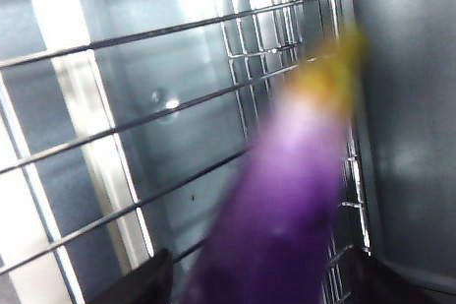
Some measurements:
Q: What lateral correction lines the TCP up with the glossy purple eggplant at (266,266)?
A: 0.001 m right.
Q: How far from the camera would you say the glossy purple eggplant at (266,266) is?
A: 0.122 m.
